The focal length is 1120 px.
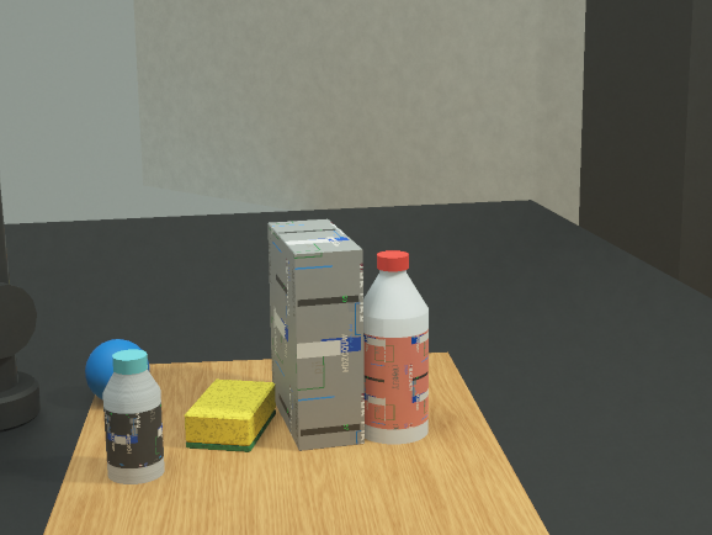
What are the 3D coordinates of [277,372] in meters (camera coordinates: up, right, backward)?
(-0.107, -0.080, -1.143)

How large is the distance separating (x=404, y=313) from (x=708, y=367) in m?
0.427

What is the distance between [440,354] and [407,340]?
0.938ft

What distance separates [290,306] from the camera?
104.8 cm

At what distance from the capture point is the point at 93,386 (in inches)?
45.45

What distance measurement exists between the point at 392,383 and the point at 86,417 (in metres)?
0.324

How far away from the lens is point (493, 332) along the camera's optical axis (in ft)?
4.617

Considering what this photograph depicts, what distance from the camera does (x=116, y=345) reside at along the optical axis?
1159 millimetres

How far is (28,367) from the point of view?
1.292 meters

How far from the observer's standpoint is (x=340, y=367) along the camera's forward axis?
1.045 meters

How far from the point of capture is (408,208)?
2.183m

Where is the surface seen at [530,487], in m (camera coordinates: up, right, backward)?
(-0.190, 0.151, -0.976)

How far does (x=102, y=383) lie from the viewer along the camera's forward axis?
3.760 feet

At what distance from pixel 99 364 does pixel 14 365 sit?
0.275 feet
